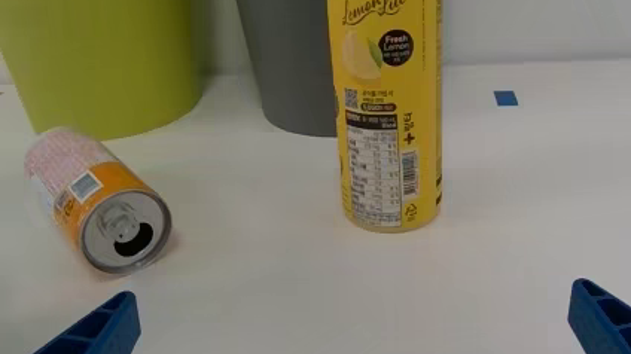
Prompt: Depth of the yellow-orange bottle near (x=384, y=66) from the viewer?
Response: about 30.7 cm

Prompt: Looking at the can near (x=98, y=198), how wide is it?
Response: about 5.0 cm

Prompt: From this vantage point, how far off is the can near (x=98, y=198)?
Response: about 31.9 cm

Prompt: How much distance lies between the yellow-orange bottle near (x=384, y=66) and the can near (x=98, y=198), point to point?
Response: about 17.2 cm

